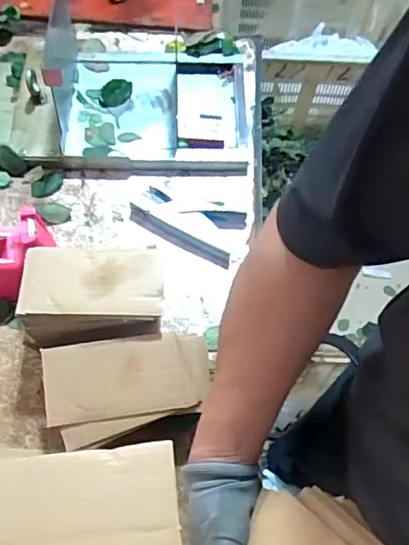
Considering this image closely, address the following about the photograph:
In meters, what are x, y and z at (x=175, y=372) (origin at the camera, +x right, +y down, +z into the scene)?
(-0.031, 0.105, 0.537)

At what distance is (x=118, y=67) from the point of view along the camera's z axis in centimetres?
86.2

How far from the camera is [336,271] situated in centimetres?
38.3

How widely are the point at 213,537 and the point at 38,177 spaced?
54.6 centimetres

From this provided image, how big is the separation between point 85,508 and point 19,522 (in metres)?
0.058

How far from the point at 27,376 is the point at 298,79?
58.51 inches

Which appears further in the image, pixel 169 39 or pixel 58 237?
pixel 169 39

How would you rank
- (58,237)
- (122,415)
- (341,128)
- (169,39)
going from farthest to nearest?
1. (169,39)
2. (58,237)
3. (122,415)
4. (341,128)

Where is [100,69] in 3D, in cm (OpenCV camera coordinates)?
(-16.7, -32.2, 85.7)

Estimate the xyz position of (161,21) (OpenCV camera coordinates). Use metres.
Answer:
(-0.088, -0.499, 1.088)

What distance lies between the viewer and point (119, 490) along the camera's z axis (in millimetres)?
464

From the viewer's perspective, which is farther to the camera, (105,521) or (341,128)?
(105,521)

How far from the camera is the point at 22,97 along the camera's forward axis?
0.792 metres

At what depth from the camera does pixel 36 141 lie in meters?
0.760

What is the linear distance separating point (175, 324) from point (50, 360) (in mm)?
172

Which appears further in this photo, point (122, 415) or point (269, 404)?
point (122, 415)

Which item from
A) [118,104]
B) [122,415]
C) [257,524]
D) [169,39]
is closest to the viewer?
[257,524]

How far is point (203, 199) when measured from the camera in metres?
0.737

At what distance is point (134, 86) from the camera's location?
2.755 ft

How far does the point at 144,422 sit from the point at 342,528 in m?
0.218

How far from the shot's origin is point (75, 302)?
1.756ft

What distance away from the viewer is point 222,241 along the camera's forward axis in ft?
2.345

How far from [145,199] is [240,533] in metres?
0.453
